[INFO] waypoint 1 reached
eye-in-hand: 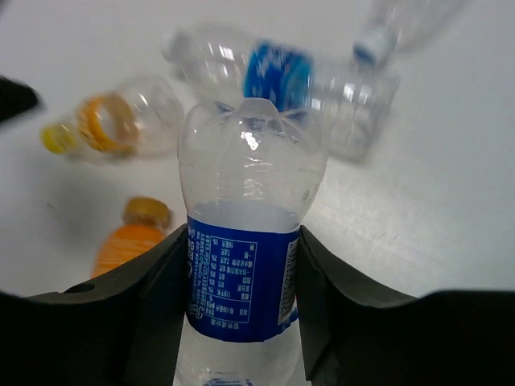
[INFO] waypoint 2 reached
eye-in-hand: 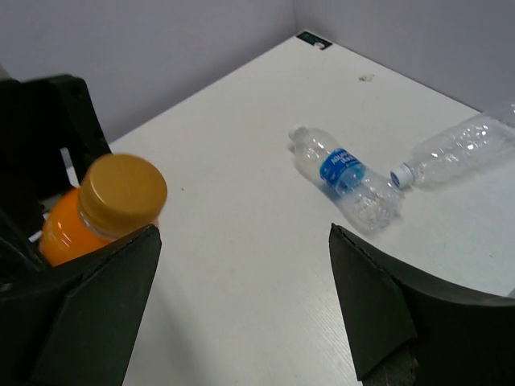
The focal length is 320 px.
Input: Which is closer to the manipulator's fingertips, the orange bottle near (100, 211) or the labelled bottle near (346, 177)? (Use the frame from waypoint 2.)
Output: the orange bottle
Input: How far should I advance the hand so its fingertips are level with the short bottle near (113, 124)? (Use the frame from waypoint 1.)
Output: approximately 16.5cm
